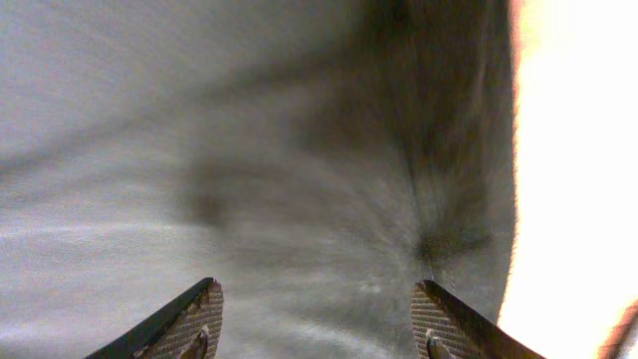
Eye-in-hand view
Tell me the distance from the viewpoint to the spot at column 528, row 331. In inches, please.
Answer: 5.1 in
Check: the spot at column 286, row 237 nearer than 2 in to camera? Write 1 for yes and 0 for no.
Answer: 0
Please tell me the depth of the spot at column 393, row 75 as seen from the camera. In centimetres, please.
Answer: 8.2 cm
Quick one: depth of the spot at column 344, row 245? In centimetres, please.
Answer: 11.5 cm
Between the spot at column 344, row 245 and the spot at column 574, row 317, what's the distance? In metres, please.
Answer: 0.094 m
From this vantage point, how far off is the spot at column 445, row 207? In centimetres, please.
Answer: 10.2 cm
